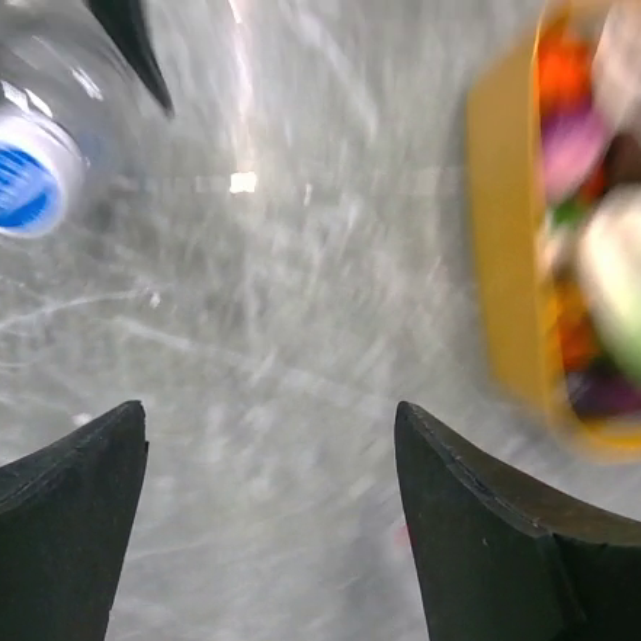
Question: my fingertips and the bottle @ (39, 101), less than 21 centimeters apart? (yes/no)
Answer: Yes.

Question: How far ahead along the tool axis is the blue-topped white cap @ (18, 170) from the TCP? Round it.
Answer: 6 centimeters.

Question: Checking alignment with the blue-topped white cap @ (18, 170): does the arm go left or right?
Answer: Left.

